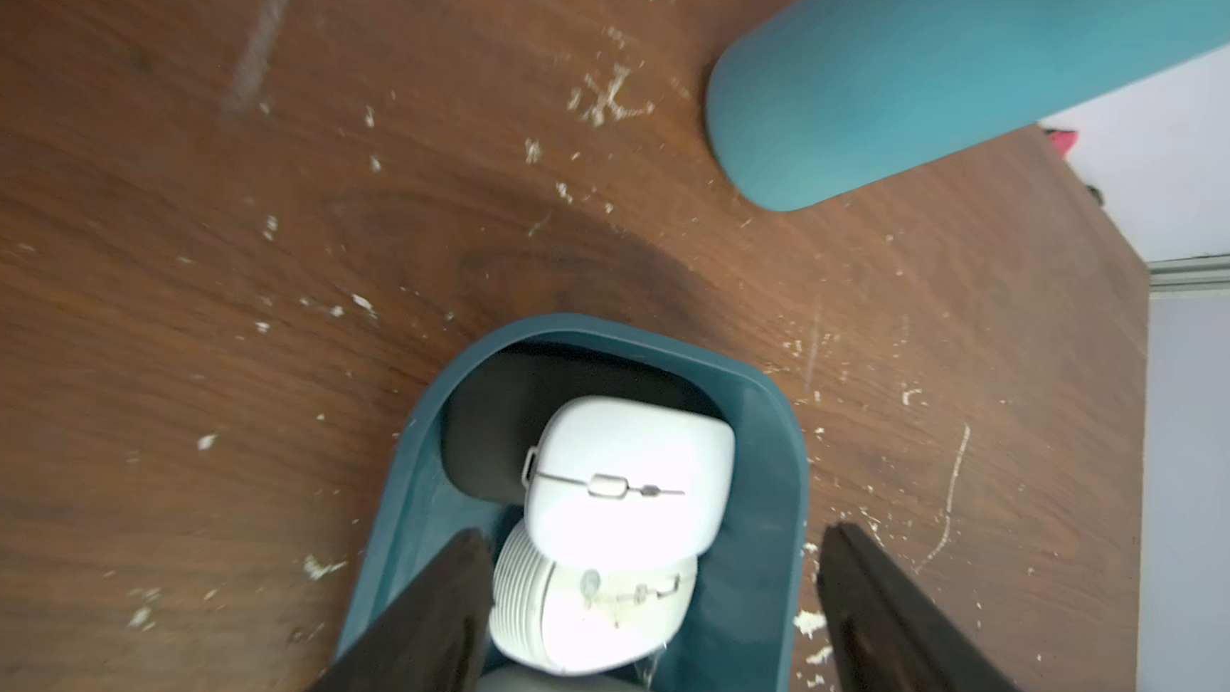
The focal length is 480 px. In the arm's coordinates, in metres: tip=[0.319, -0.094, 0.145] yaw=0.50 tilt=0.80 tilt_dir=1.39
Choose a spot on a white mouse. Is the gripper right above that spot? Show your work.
White mouse: at (625, 468)
Where the gripper would land: (503, 455)
Offset right in the image: about 0.034 m
Offset up in the image: about -0.003 m
Image right, in the arm's axes = (cos(yaw), sin(yaw)) = (cos(0.50), sin(0.50)) = (0.878, 0.479)
Image up, in the arm's axes = (-sin(yaw), cos(yaw)) = (-0.479, 0.878)
Move = offset right * image right + offset up * image up = 0.034 * (0.878, 0.479) + (-0.003) * (-0.479, 0.878) = (0.031, 0.014) m
Target = tip + move = (0.319, -0.094) + (0.031, 0.014) = (0.350, -0.080) m
Length of the move = sqrt(0.031^2 + 0.014^2) = 0.034 m
Lined up (within 0.02 m)? 0.034 >= 0.02, so no
